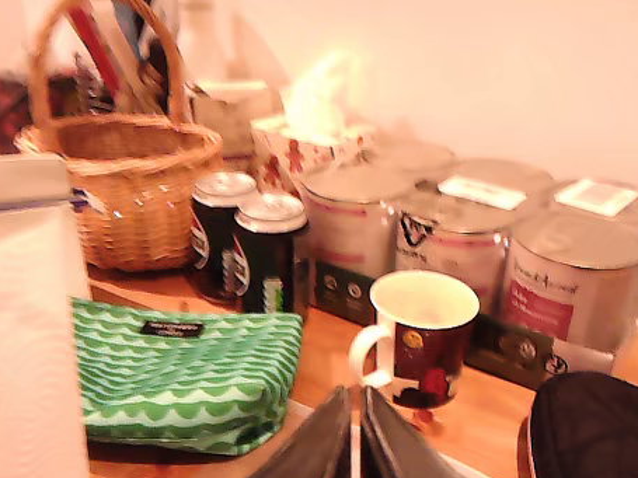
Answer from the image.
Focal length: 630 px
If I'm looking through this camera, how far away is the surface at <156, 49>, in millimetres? 797 mm
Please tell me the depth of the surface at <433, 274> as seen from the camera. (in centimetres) 50.7 cm
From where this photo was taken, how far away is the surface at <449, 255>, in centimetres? 50.7 cm
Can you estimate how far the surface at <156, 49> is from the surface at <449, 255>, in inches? 19.1 in
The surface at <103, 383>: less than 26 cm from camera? no
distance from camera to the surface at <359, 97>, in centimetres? 74.5 cm
